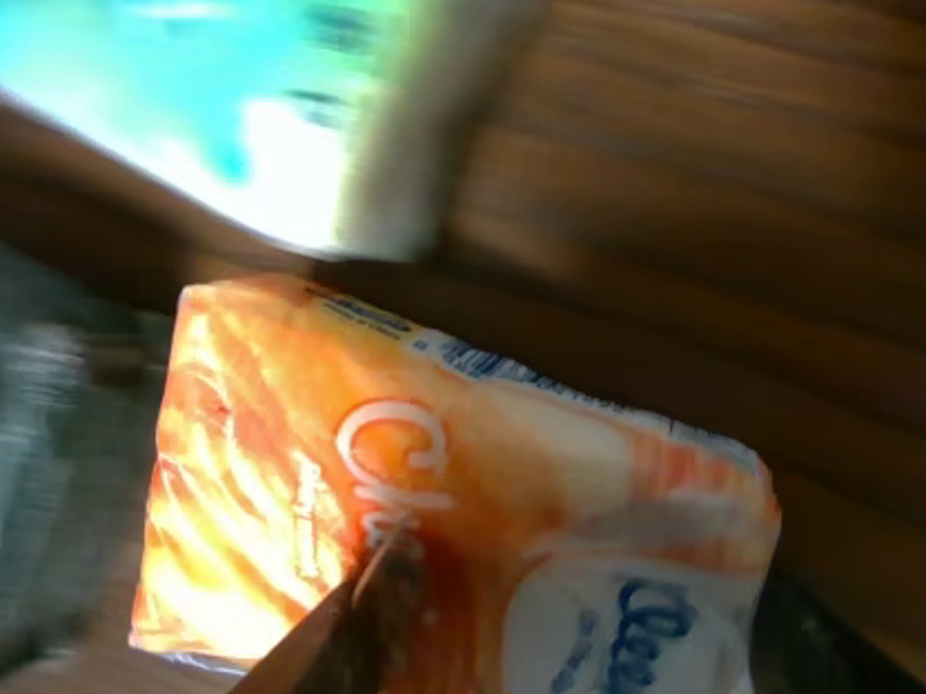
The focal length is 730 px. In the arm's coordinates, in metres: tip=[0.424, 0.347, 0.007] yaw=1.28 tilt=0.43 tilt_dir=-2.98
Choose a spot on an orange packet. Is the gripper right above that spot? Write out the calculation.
Orange packet: pixel (441, 559)
Spot straight below the gripper: (544, 639)
Gap right in the image: about -0.010 m
Gap up in the image: about 0.013 m
Image right, in the arm's axes = (cos(yaw), sin(yaw)) = (cos(1.28), sin(1.28)) = (0.287, 0.958)
Image up, in the arm's axes = (-sin(yaw), cos(yaw)) = (-0.958, 0.287)
Move = gap right * image right + gap up * image up = -0.010 * (0.287, 0.958) + 0.013 * (-0.958, 0.287) = (-0.015, -0.006) m
Goal = tip + move = (0.424, 0.347) + (-0.015, -0.006) = (0.409, 0.341) m
Distance to move = sqrt((-0.015)^2 + (-0.006)^2) = 0.016 m
Lined up (within 0.02 m)? 0.016 < 0.02, so yes
